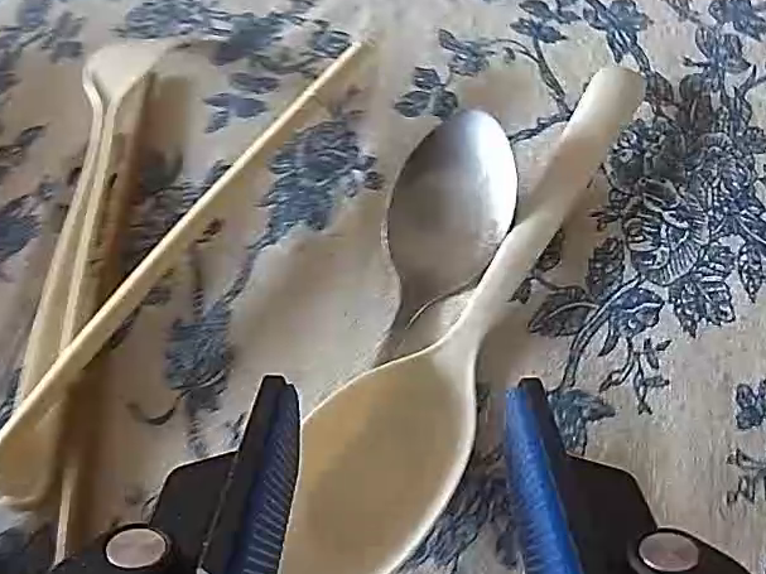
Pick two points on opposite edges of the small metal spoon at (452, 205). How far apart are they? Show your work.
True size: about 5.1 cm
Endpoints: (414, 320), (483, 113)
Size in pixels = sqrt((483 - 414)^2 + (320 - 113)^2) = 218 px
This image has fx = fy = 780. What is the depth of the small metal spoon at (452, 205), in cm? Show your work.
Depth = focal length * true size / size in pixels = 780 * 5.1 / 218 = 18.2 cm
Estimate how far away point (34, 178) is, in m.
0.206
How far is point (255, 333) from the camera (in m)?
0.172
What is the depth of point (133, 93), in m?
0.214
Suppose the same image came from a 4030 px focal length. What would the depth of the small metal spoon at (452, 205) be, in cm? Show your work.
Depth = focal length * true size / size in pixels = 4030 * 5.1 / 218 = 94.3 cm
